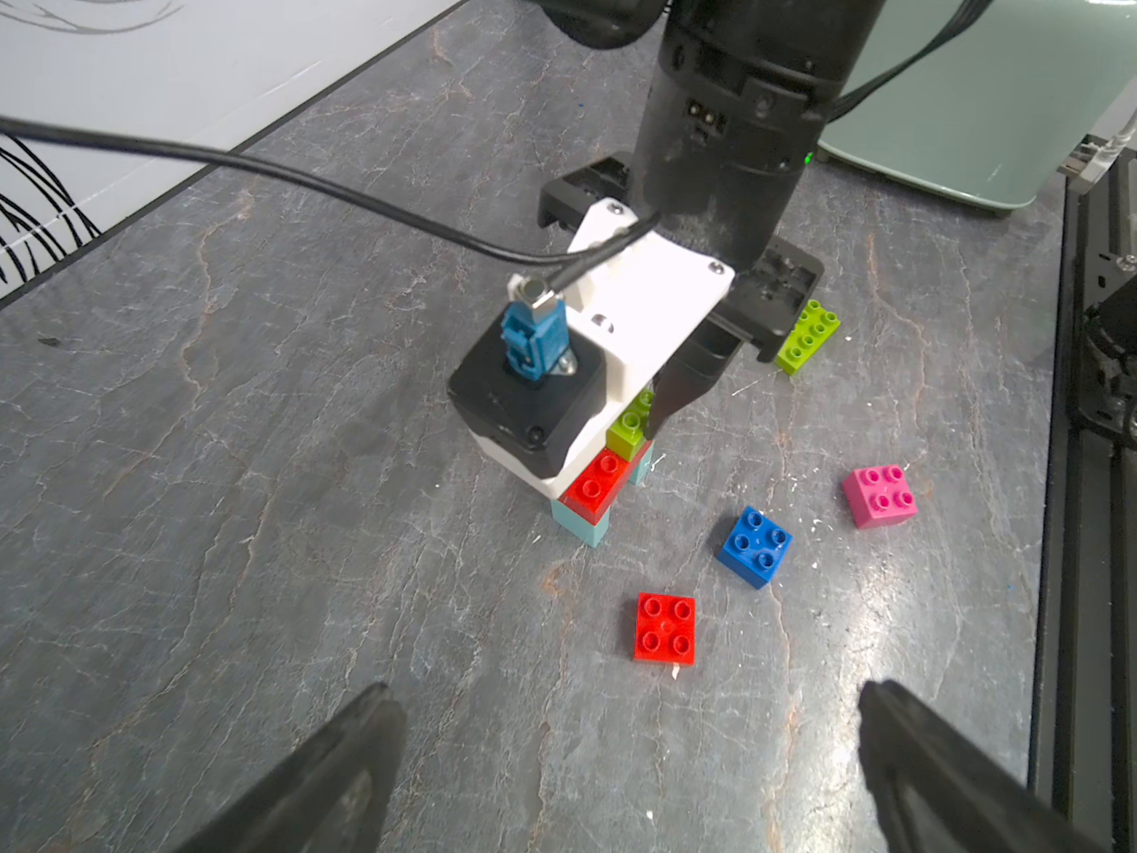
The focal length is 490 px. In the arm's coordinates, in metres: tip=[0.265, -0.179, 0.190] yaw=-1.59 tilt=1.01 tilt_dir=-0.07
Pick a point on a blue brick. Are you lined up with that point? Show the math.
Blue brick: at (758, 543)
Spot straight below the gripper: (603, 724)
Error right in the picture ~ 0.087 m
Error up in the picture ~ 0.086 m
Picture right, in the arm's axes = (cos(yaw), sin(yaw)) = (cos(-1.59), sin(-1.59)) = (-0.019, -1.000)
Picture up, in the arm's axes = (-sin(yaw), cos(yaw)) = (1.000, -0.019)
Move = error right * picture right + error up * picture up = 0.087 * (-0.019, -1.000) + 0.086 * (1.000, -0.019) = (0.084, -0.089) m
Goal = tip + move = (0.265, -0.179) + (0.084, -0.089) = (0.349, -0.268) m
Length of the move = sqrt(0.084**2 + (-0.089)**2) = 0.122 m
Lined up (within 0.02 m)? 0.122 >= 0.02, so no
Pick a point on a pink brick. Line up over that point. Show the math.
Pink brick: at (879, 495)
Spot straight below the gripper: (603, 724)
Error right in the picture ~ 0.167 m
Error up in the picture ~ 0.115 m
Picture right, in the arm's axes = (cos(yaw), sin(yaw)) = (cos(-1.59), sin(-1.59)) = (-0.019, -1.000)
Picture up, in the arm's axes = (-sin(yaw), cos(yaw)) = (1.000, -0.019)
Move = error right * picture right + error up * picture up = 0.167 * (-0.019, -1.000) + 0.115 * (1.000, -0.019) = (0.112, -0.169) m
Goal = tip + move = (0.265, -0.179) + (0.112, -0.169) = (0.377, -0.348) m
Length of the move = sqrt(0.112**2 + (-0.169)**2) = 0.203 m
Lined up to begin with (within 0.02 m)? 0.203 >= 0.02, so no
